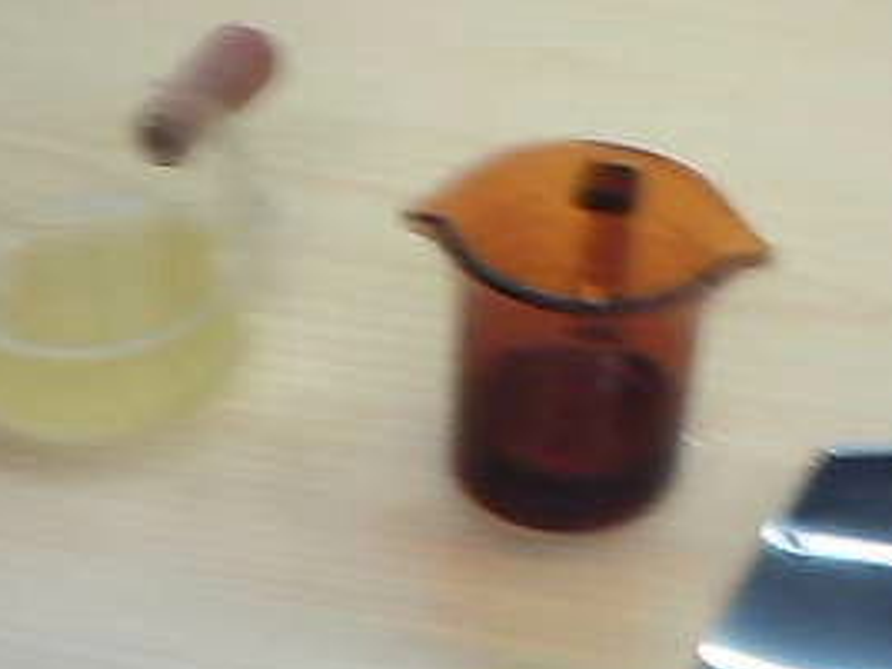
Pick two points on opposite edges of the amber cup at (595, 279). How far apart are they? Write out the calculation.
Physical span ≈ 7.8 cm
Opposite edges: (570, 143), (639, 512)
Span in the image = sqrt((639 - 570)^2 + (512 - 143)^2) = 375 px
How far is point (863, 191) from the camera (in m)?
0.426
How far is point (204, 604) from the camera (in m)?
0.284
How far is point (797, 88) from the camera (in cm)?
47.4
